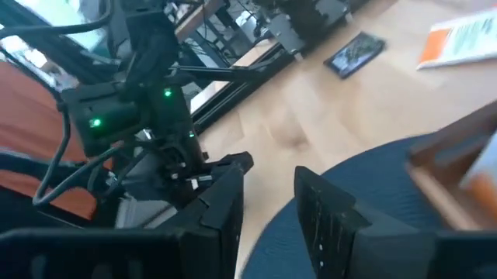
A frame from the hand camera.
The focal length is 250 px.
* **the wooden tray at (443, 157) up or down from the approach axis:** down
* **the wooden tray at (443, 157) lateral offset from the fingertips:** 133 mm to the right
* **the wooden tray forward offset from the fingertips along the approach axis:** 70 mm
